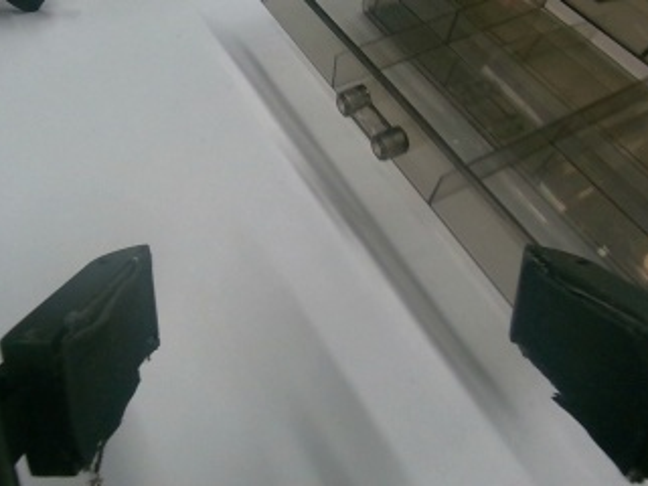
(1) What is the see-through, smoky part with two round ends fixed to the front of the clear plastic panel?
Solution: A handle
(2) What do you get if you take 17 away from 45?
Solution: 28
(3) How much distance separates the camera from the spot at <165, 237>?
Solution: 0.182 metres
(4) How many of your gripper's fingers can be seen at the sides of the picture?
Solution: Two
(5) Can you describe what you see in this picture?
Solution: Two dark gripper fingers are held above a plain white surface, with a see-through, smoky plastic organizer with a small handle at the upper right.
